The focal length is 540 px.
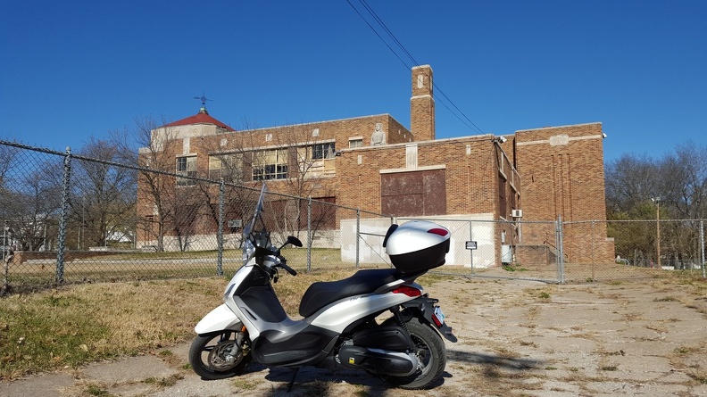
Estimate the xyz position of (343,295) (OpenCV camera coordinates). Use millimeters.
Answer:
(-87, 827, 4555)

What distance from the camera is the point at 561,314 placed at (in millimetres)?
9234

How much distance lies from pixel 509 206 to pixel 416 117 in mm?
9430

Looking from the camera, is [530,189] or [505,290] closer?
[505,290]

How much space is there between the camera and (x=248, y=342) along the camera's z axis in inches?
193

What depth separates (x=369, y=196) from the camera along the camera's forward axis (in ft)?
89.1

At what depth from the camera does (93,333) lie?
582 centimetres

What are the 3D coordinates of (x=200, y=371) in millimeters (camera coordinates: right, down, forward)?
(-1385, 1567, 4848)

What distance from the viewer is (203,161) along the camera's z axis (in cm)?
4028

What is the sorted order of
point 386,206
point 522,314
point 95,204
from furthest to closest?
point 386,206
point 95,204
point 522,314

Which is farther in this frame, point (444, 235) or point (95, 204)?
point (95, 204)

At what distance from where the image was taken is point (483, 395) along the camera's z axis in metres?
4.38

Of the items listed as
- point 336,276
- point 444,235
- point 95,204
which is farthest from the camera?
point 95,204

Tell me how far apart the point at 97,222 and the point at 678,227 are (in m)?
42.7

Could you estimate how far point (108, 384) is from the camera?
4688 mm

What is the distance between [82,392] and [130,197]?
3029cm

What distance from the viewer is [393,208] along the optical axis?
2656cm

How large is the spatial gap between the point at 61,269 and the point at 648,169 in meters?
62.8

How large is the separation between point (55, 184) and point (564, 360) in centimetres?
751

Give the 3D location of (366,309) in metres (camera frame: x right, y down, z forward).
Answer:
(0.11, 0.92, 4.45)

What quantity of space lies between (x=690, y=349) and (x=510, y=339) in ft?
6.61

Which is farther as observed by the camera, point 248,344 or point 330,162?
point 330,162

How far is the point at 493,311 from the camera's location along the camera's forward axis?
9.91 meters
